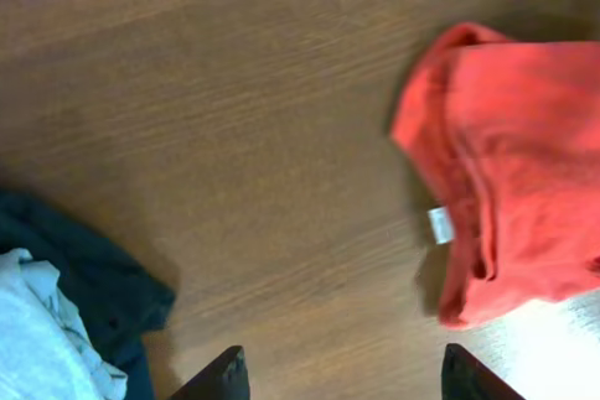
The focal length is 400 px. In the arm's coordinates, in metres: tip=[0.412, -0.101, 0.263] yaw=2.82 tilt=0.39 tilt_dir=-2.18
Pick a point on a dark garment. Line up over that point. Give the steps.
Dark garment: at (1, 221)
Going straight down, the gripper lands at: (313, 237)
Offset right in the picture ≈ -0.215 m
Offset up in the picture ≈ 0.020 m
Picture right, in the arm's axes = (cos(yaw), sin(yaw)) = (cos(2.82), sin(2.82)) = (-0.949, 0.316)
Picture up, in the arm's axes = (-sin(yaw), cos(yaw)) = (-0.316, -0.949)
Move = offset right × picture right + offset up × picture up = -0.215 × (-0.949, 0.316) + 0.020 × (-0.316, -0.949) = (0.198, -0.087) m
Target = tip + move = (0.412, -0.101) + (0.198, -0.087) = (0.610, -0.188) m
Distance to move = √(0.198² + (-0.087)²) = 0.216 m
Lined up to begin with (within 0.02 m)? 0.216 ≥ 0.02, so no
